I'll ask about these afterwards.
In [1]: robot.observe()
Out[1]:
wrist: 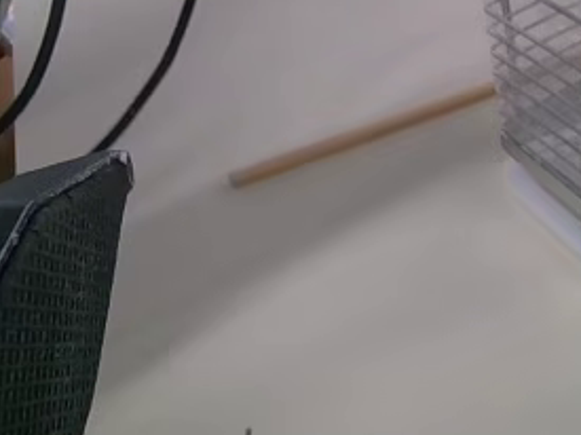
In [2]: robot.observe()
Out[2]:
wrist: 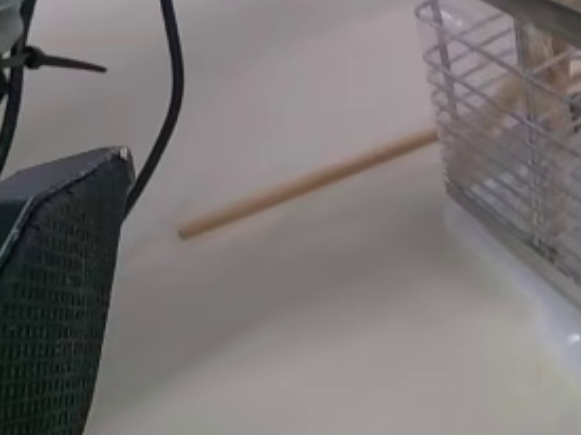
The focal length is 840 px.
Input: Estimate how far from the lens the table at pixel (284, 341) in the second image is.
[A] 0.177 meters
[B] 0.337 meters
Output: [B] 0.337 meters
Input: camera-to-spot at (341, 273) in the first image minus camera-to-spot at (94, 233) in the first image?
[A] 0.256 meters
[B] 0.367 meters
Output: [A] 0.256 meters
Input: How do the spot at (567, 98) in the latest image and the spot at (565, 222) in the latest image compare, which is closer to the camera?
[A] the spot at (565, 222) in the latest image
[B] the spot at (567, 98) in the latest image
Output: [B] the spot at (567, 98) in the latest image
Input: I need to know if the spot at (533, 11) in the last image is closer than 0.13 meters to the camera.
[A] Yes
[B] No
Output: [B] No
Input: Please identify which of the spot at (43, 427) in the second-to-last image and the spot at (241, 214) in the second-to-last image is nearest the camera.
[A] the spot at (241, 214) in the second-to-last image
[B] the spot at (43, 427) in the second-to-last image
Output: [B] the spot at (43, 427) in the second-to-last image
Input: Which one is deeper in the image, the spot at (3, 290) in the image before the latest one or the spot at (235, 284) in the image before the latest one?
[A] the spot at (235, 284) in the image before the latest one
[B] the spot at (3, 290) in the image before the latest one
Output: [A] the spot at (235, 284) in the image before the latest one
